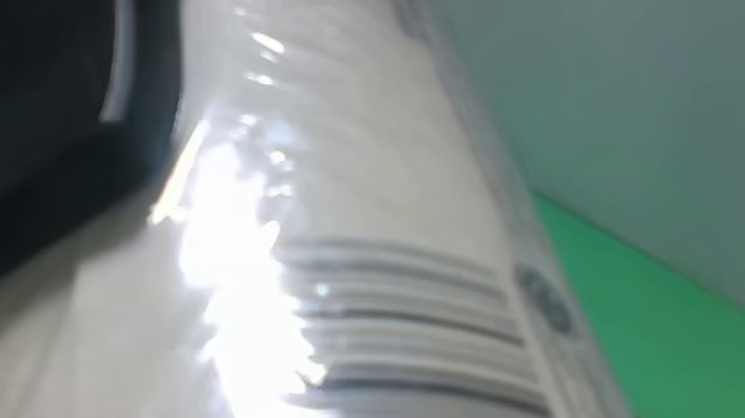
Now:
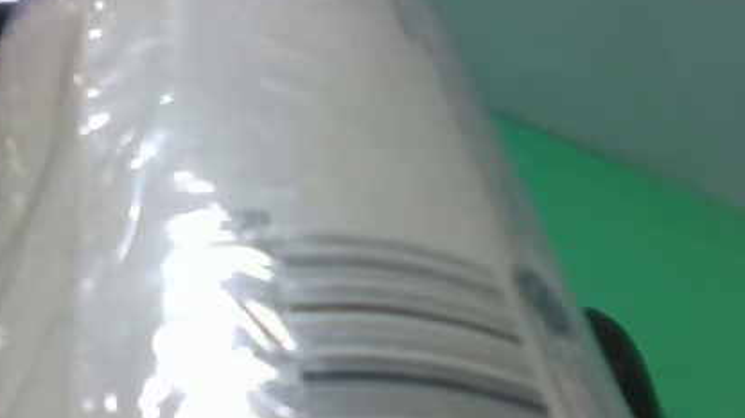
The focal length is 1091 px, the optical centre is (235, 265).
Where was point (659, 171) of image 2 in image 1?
[699, 272]
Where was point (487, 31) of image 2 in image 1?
[543, 111]
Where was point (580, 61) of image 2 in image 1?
[634, 153]
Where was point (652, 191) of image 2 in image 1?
[689, 291]
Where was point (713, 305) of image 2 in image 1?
[740, 413]
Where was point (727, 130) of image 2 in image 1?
out of view
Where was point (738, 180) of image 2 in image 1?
out of view
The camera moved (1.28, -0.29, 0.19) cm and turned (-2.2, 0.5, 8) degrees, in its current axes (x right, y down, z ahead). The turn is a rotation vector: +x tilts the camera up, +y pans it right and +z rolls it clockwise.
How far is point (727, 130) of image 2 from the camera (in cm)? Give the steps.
In image 1: out of view, so can't triangulate
Estimated depth ≈ 56.1 cm
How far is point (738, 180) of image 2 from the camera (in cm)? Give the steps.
In image 1: out of view, so can't triangulate
Estimated depth ≈ 57.4 cm
